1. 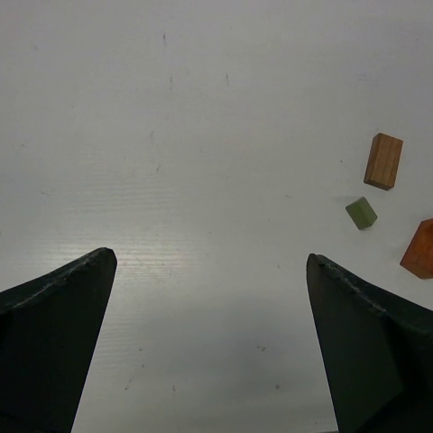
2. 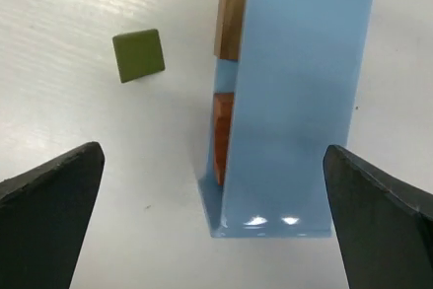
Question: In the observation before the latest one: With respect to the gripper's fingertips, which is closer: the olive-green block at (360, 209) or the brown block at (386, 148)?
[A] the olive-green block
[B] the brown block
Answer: A

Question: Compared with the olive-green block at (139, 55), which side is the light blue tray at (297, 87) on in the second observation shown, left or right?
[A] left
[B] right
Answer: B

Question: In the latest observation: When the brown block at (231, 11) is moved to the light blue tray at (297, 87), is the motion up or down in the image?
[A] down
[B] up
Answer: A

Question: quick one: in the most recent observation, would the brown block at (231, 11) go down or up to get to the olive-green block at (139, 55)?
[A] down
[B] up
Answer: A

